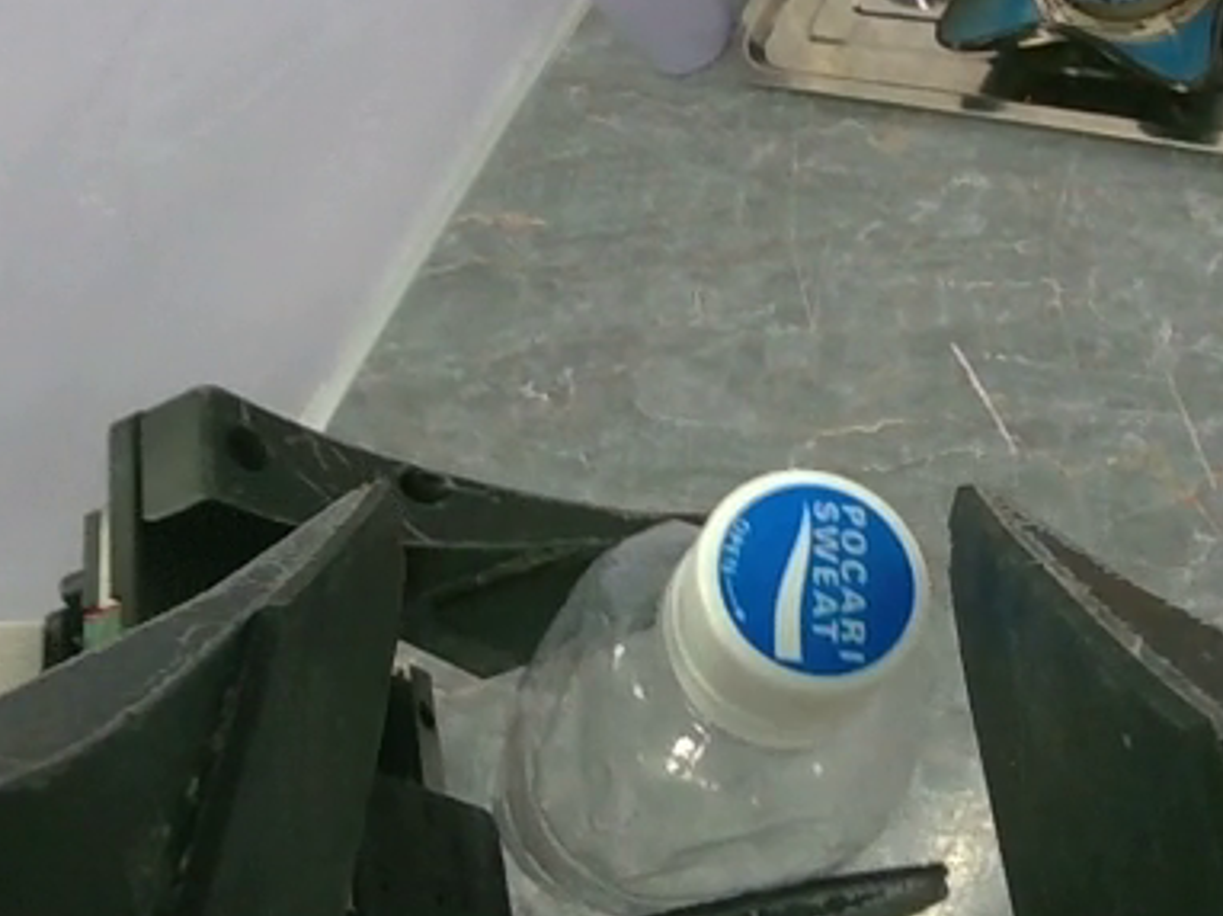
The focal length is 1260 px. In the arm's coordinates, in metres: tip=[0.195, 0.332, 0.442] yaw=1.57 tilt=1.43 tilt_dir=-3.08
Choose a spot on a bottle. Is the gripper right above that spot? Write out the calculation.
Bottle: at (721, 703)
Going straight down, the gripper lands at: (699, 539)
Gap right in the picture ≈ -0.004 m
Gap up in the picture ≈ -0.016 m
Picture right, in the arm's axes = (cos(yaw), sin(yaw)) = (cos(1.57), sin(1.57)) = (0.001, 1.000)
Picture up, in the arm's axes = (-sin(yaw), cos(yaw)) = (-1.000, 0.001)
Move = gap right * picture right + gap up * picture up = -0.004 * (0.001, 1.000) + (-0.016) * (-1.000, 0.001) = (0.016, -0.004) m
New position = tip + move = (0.195, 0.332) + (0.016, -0.004) = (0.211, 0.328) m
Length of the move = sqrt(0.016^2 + (-0.004)^2) = 0.016 m
Lined up (within 0.02 m)? 0.016 < 0.02, so yes
